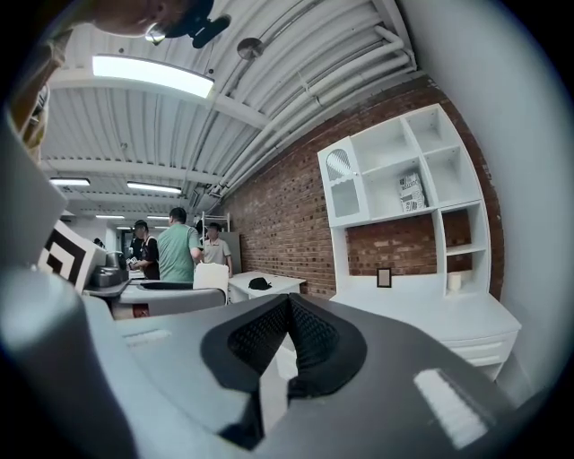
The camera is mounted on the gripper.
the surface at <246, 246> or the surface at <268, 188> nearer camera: the surface at <268, 188>
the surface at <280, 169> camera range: 1.94 metres
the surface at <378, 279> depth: 0.90 metres
